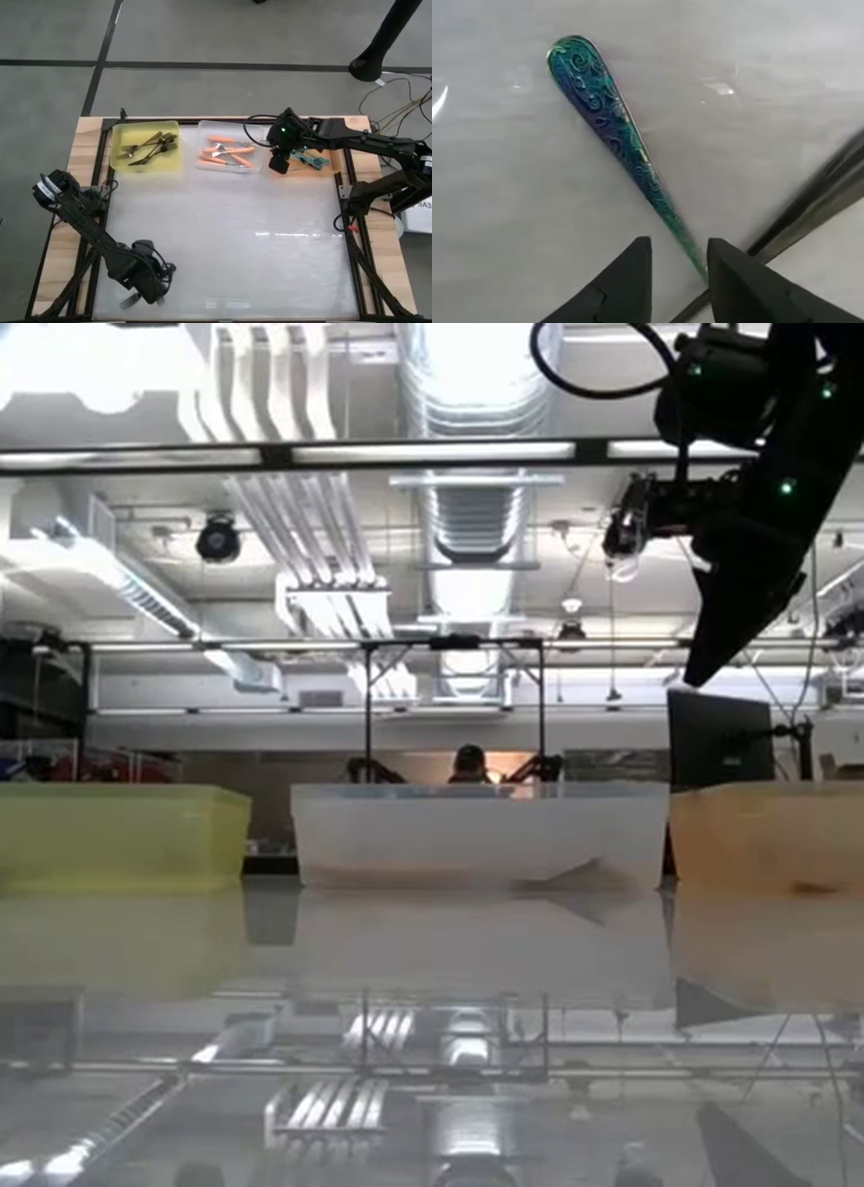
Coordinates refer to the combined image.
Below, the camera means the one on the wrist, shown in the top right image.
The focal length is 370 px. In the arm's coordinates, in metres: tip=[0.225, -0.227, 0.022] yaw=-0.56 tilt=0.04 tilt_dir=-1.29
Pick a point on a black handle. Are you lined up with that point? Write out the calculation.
Black handle: pixel (838, 181)
Spot straight below the gripper: (672, 210)
Gap right in the image ≈ 0.059 m
Gap up in the image ≈ 0.011 m
Image right, in the arm's axes = (cos(yaw), sin(yaw)) = (cos(-0.56), sin(-0.56)) = (0.847, -0.531)
Image up, in the arm's axes = (-sin(yaw), cos(yaw)) = (0.531, 0.847)
Move = gap right · image right + gap up · image up = 0.059 · (0.847, -0.531) + 0.011 · (0.531, 0.847) = (0.056, -0.022) m
New position = tip + move = (0.225, -0.227) + (0.056, -0.022) = (0.281, -0.249) m
Distance to move = √(0.056² + (-0.022)²) = 0.060 m
Lined up (within 0.02 m)? 0.060 ≥ 0.02, so no
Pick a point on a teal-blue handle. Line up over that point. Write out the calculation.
Teal-blue handle: pixel (617, 124)
Spot straight below the gripper: (672, 210)
Gap right in the image ≈ -0.019 m
Gap up in the image ≈ 0.033 m
Image right, in the arm's axes = (cos(yaw), sin(yaw)) = (cos(-0.56), sin(-0.56)) = (0.847, -0.531)
Image up, in the arm's axes = (-sin(yaw), cos(yaw)) = (0.531, 0.847)
Move = gap right · image right + gap up · image up = -0.019 · (0.847, -0.531) + 0.033 · (0.531, 0.847) = (0.001, 0.038) m
New position = tip + move = (0.225, -0.227) + (0.001, 0.038) = (0.226, -0.189) m
Distance to move = √(0.001² + 0.038²) = 0.038 m
Already lined up (within 0.02 m)? 0.038 ≥ 0.02, so no
